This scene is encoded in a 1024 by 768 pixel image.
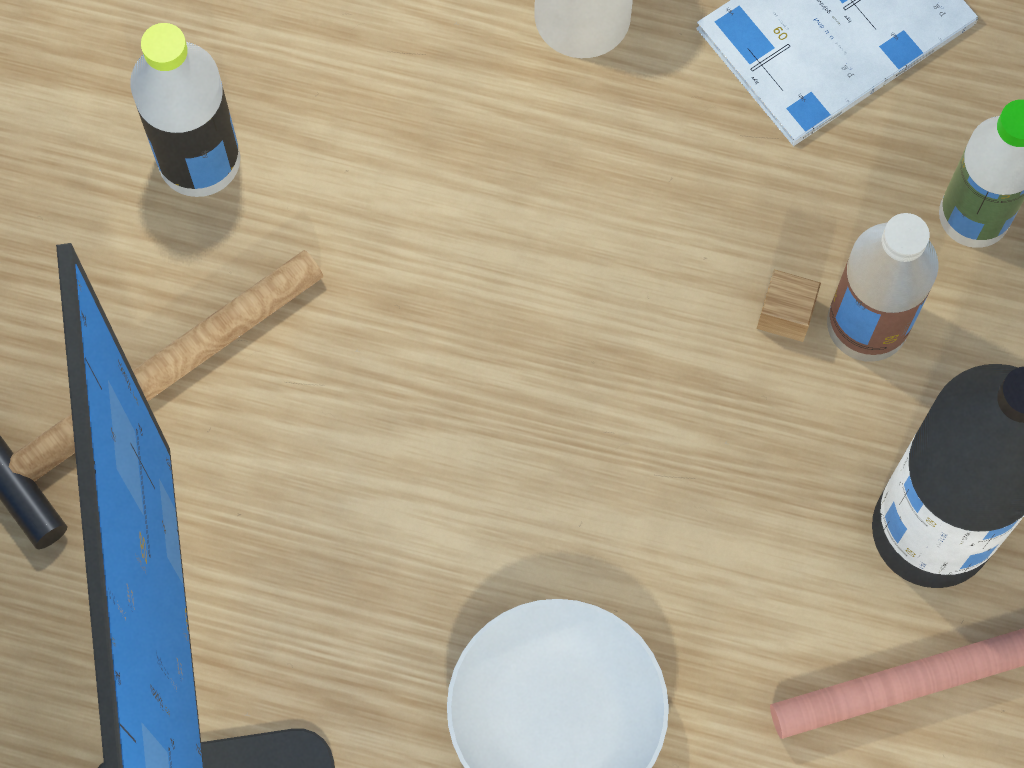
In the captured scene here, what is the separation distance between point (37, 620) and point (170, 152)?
1.142 ft

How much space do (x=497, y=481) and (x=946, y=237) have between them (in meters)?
0.387

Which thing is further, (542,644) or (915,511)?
(542,644)

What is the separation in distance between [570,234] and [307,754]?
434 millimetres

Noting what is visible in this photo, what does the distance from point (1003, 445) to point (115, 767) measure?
1.867 ft

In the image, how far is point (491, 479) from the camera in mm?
1625

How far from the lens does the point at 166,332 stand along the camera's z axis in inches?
65.38

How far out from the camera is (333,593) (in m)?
1.597

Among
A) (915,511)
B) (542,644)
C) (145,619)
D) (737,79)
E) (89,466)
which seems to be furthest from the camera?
(737,79)

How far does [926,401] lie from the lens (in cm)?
164.5

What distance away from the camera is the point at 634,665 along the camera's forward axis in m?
1.562

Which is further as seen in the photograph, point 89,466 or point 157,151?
point 157,151

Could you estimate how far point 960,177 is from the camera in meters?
1.615

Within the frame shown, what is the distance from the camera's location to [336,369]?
5.419ft

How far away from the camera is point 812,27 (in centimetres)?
173.1

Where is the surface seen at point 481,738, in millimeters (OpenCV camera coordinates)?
(-21, 245, 1552)

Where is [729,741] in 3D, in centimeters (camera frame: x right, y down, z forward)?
(15.2, 24.9, 156.4)
